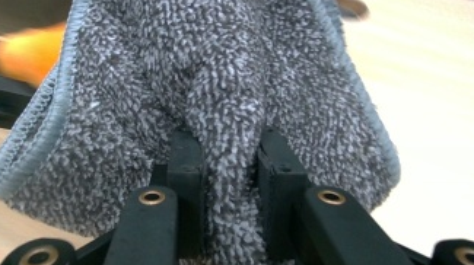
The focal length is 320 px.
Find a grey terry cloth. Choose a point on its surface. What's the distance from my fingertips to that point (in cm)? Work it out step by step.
Where the fingertips would meet: pixel (219, 150), depth ≈ 11.2 cm
Grey terry cloth: pixel (203, 47), depth ≈ 8.8 cm
Ahead = object depth - fingertip depth = 8.8 - 11.2 = -2.4 cm
Right of the fingertips ≈ -0.6 cm
Down from the fingertips ≈ -3.1 cm
Distance = √(ahead² + right² + down²) = √((-2.4)² + (-0.6)² + (-3.1)²) = 4.0 cm
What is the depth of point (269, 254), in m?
0.078
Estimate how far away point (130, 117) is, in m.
0.093
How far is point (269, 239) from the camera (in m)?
0.078
